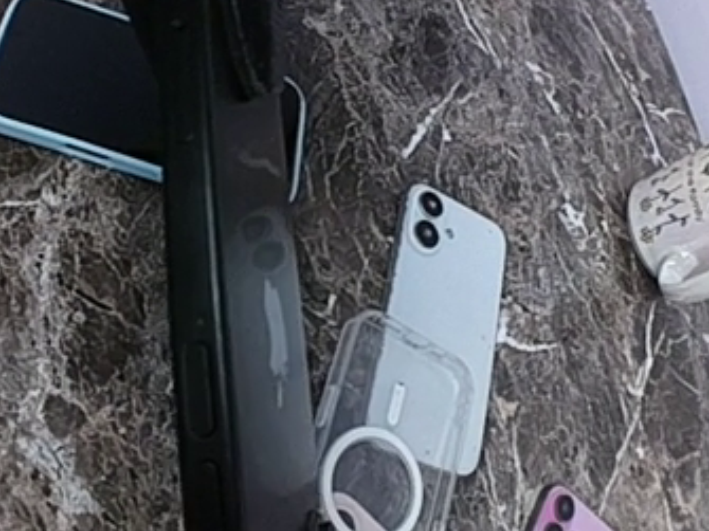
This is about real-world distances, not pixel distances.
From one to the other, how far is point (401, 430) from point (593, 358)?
17.0cm

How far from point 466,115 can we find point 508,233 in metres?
0.08

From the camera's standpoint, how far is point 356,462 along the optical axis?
311 millimetres

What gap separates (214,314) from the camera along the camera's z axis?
0.292 ft

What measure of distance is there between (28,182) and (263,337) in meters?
0.22

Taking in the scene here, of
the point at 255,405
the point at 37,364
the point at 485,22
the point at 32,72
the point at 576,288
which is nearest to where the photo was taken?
the point at 255,405

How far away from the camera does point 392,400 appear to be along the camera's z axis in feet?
1.08

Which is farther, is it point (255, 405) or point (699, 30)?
point (699, 30)

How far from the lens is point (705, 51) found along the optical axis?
0.66 metres

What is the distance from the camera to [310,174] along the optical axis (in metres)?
0.36

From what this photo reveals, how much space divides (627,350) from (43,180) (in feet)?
1.22

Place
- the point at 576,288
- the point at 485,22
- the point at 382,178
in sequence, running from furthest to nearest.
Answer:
the point at 485,22
the point at 576,288
the point at 382,178

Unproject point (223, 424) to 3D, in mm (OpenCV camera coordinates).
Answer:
(-16, 19, 85)

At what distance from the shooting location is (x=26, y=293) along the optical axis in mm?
262

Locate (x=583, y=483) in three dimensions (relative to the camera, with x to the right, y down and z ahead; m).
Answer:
(0.135, 0.127, 0.400)

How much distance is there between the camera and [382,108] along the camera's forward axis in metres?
0.40

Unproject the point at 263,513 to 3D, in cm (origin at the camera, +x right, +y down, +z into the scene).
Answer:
(-1.1, 3.0, 8.5)

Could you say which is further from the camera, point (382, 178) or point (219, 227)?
point (382, 178)

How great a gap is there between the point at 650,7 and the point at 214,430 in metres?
0.77

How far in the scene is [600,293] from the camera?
0.46 m

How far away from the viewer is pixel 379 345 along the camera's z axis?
1.111ft

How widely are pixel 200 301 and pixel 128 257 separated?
0.709 feet
